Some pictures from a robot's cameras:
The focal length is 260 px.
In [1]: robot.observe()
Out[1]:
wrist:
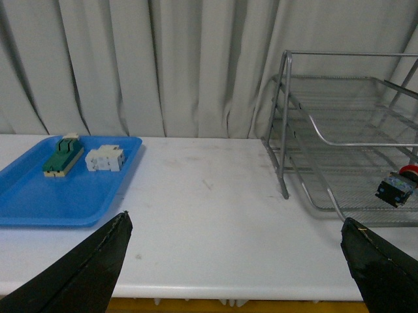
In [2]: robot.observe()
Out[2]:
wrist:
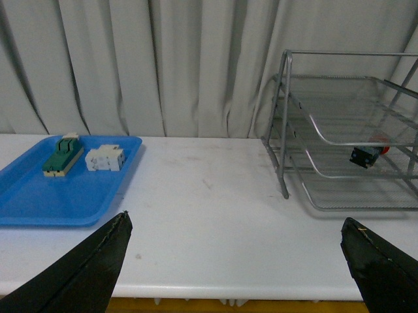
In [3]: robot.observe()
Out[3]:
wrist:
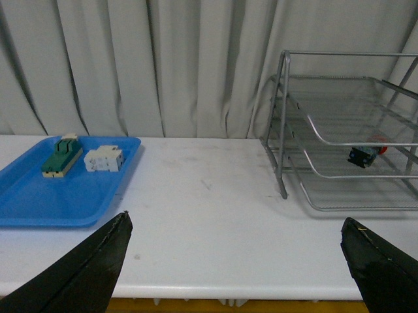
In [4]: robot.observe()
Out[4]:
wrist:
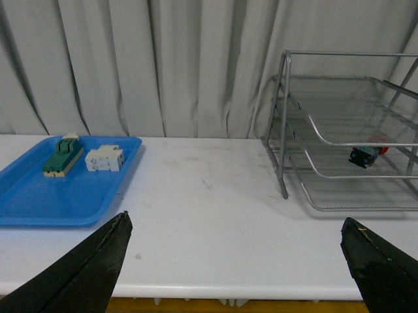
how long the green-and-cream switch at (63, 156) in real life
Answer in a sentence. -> The longest measurement of the green-and-cream switch at (63, 156) is around 4.7 in.
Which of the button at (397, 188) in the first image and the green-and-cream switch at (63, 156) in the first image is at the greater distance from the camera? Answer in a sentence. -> Out of the button at (397, 188) in the first image and the green-and-cream switch at (63, 156) in the first image, the one further from the camera is the green-and-cream switch.
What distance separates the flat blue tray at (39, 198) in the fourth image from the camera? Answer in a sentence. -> The flat blue tray at (39, 198) in the fourth image appears at a camera distance of 20.2 in.
